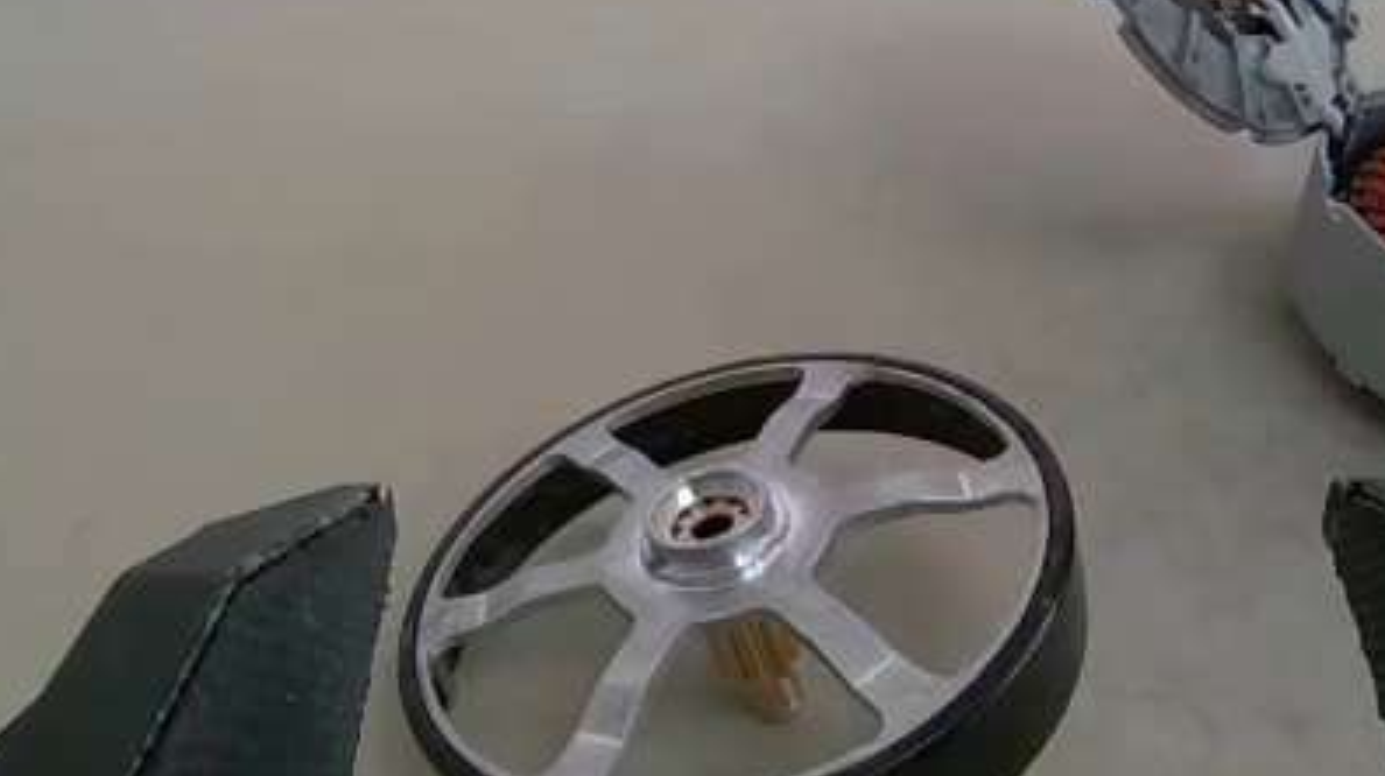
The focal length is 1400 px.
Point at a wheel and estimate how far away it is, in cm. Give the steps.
Location: (725, 522)
Opposite edges: (423, 747), (1077, 530)
Apparent size = √((1077 − 423)² + (747 − 530)²) = 689 px
True size ≈ 6.7 cm
Distance from the camera = focal length × true size ÷ apparent size = 1400 × 6.7 ÷ 689 = 13.6 cm
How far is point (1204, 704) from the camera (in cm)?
15.8
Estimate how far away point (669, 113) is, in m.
0.26
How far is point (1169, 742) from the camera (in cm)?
15.4
